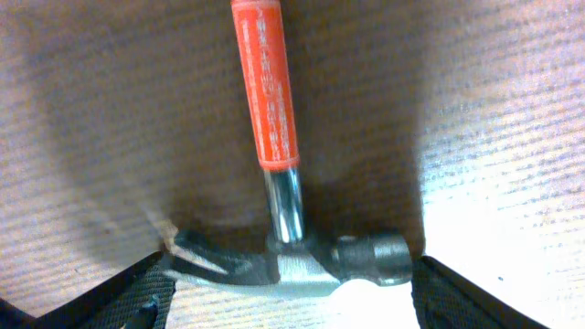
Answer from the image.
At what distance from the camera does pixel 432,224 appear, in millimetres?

I'd say 91 millimetres.

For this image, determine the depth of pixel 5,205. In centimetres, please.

Close to 8.8 centimetres.

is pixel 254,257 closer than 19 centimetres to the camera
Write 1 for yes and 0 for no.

1

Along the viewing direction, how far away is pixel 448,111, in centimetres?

7.7 centimetres.

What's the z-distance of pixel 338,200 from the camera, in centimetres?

8.7 centimetres.

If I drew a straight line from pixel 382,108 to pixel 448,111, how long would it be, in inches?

Close to 0.7 inches.

